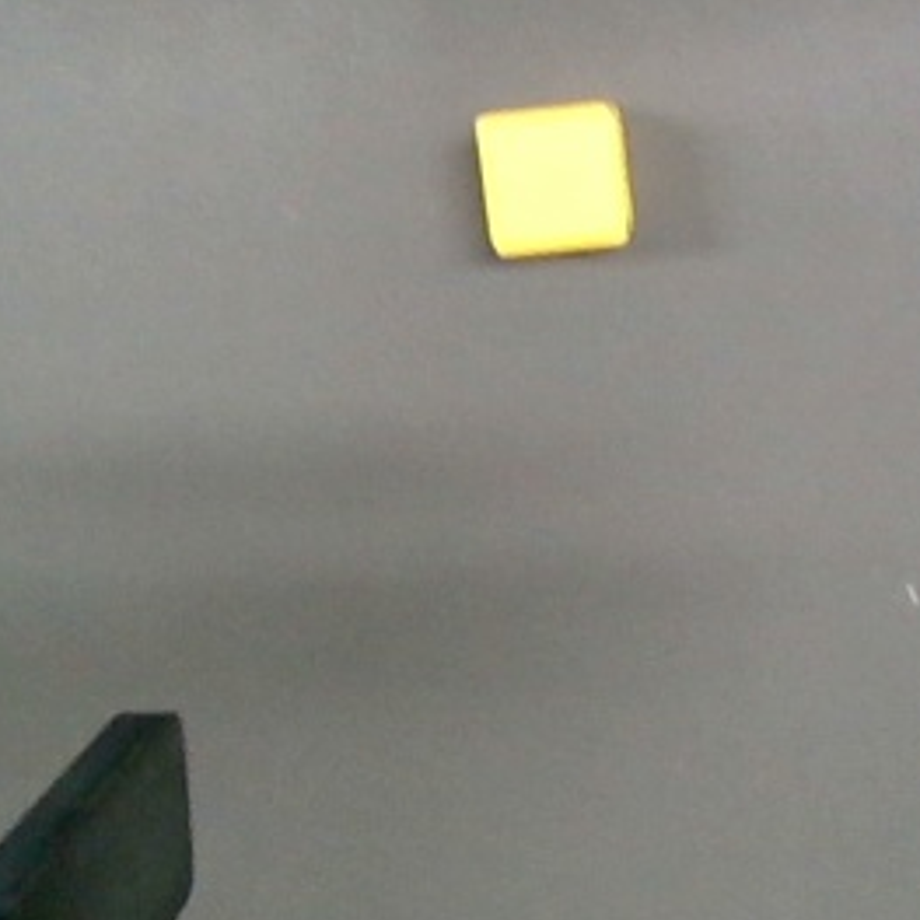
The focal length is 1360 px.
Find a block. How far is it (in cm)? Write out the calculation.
Pixel: (561, 180)
Endpoints: (547, 105), (564, 255)
Size in the image = sqrt((564 - 547)^2 + (255 - 105)^2) = 151 px
Real size: about 5.5 cm
Depth = focal length * real size / size in the image = 1360 * 5.5 / 151 = 49.5 cm
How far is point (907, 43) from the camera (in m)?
0.536
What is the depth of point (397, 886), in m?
0.591
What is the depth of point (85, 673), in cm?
58.2
